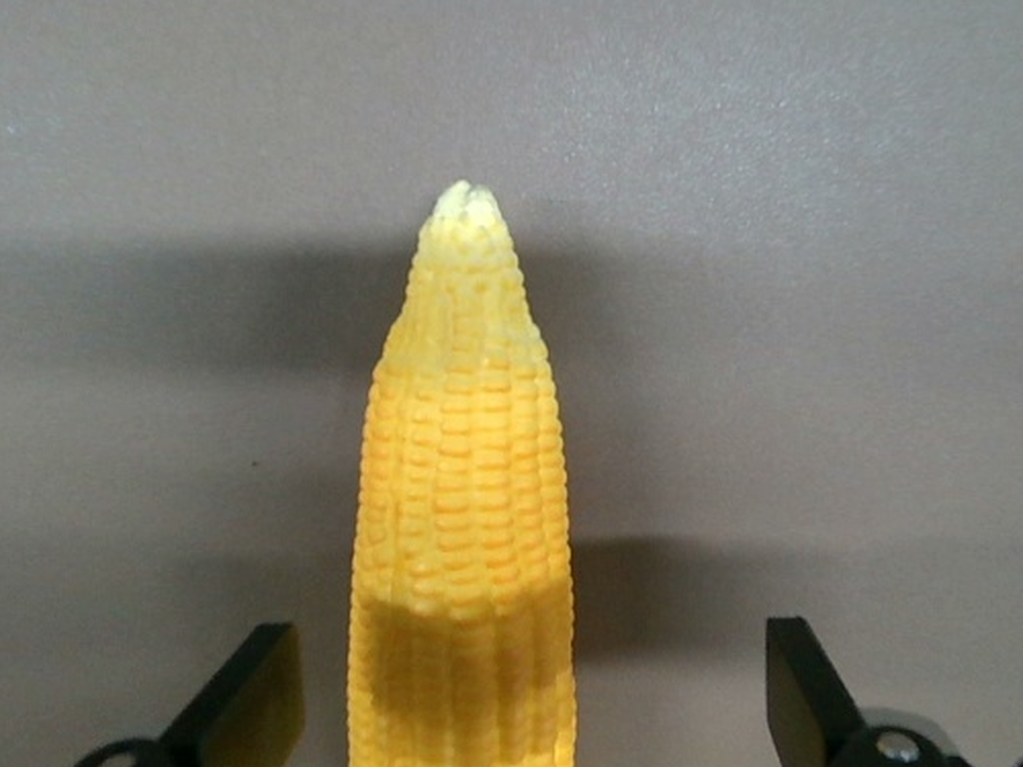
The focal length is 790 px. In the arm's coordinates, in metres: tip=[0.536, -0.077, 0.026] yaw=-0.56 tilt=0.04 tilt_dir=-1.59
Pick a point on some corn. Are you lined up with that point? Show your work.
Corn: at (467, 522)
Going straight down, the gripper lands at: (535, 630)
Gap right in the image ≈ -0.012 m
Gap up in the image ≈ 0.027 m
Image right, in the arm's axes = (cos(yaw), sin(yaw)) = (cos(-0.56), sin(-0.56)) = (0.847, -0.531)
Image up, in the arm's axes = (-sin(yaw), cos(yaw)) = (0.531, 0.847)
Move = gap right * image right + gap up * image up = -0.012 * (0.847, -0.531) + 0.027 * (0.531, 0.847) = (0.004, 0.029) m
New position = tip + move = (0.536, -0.077) + (0.004, 0.029) = (0.540, -0.048) m
Distance to move = sqrt(0.004^2 + 0.029^2) = 0.029 m
Lined up (within 0.02 m)? 0.029 >= 0.02, so no
